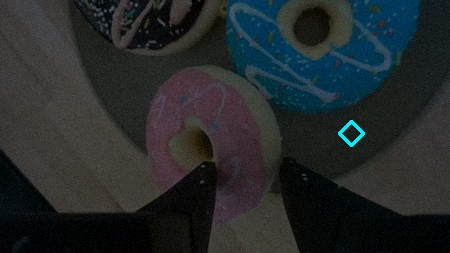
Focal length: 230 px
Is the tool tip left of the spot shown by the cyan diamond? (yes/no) yes
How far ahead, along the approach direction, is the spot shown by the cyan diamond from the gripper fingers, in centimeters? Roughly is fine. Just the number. 2
